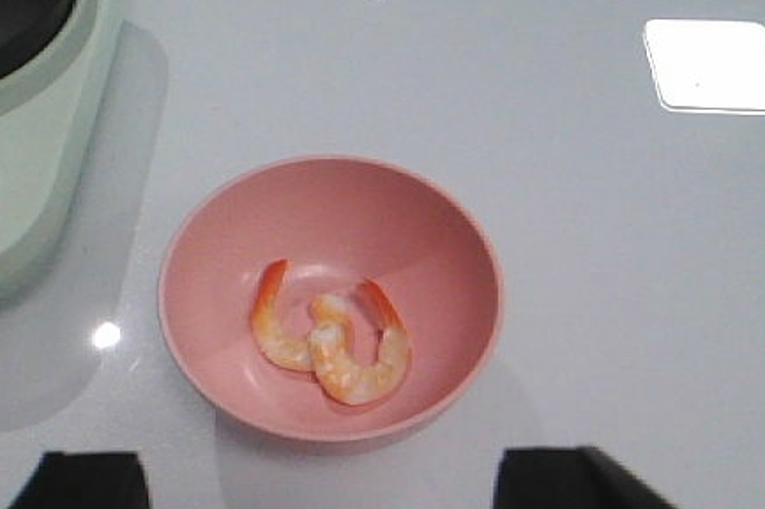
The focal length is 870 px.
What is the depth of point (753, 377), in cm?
38.2
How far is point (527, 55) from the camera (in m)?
0.50
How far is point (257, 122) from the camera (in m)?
0.47
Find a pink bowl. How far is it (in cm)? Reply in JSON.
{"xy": [352, 220], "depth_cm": 39.2}
